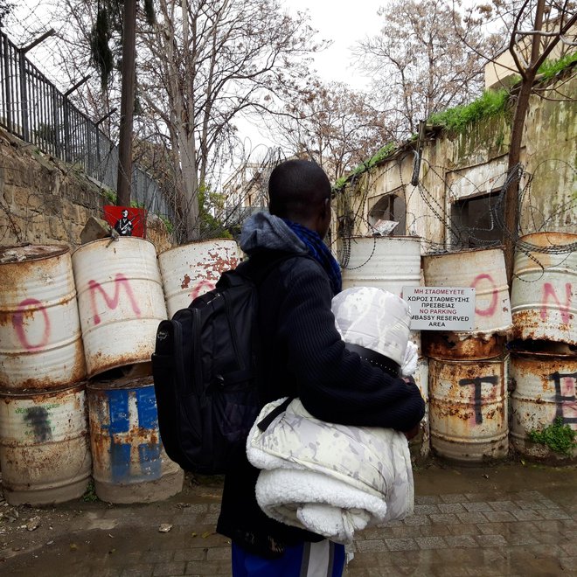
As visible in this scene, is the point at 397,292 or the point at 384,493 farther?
the point at 397,292

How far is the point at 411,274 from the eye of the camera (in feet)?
13.8

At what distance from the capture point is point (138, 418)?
357cm

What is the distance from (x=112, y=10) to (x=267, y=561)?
27.8 ft

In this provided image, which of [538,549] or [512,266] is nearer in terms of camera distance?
[538,549]

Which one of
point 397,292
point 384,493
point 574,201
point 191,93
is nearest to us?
point 384,493

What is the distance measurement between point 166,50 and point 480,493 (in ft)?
44.5

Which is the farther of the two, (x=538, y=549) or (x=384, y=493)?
(x=538, y=549)

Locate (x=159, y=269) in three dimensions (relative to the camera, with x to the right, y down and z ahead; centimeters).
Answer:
(-107, -16, 399)

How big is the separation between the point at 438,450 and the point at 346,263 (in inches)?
74.6

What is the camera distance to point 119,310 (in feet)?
11.7

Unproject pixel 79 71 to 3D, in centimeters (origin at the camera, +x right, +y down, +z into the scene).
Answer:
(-416, -434, 962)

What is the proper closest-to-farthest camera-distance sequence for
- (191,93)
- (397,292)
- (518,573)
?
(518,573)
(397,292)
(191,93)

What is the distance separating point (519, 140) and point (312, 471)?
4.49 meters

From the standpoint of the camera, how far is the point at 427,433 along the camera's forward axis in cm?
439

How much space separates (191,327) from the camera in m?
1.42

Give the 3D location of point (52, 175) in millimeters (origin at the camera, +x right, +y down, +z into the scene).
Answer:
(-2984, -1429, 6086)

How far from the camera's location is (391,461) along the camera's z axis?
1.30 meters

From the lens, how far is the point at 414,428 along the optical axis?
1.40 m

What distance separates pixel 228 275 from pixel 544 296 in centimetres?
366

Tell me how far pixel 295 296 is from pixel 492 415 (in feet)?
11.6

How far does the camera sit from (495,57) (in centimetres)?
502

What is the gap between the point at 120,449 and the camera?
3.57m
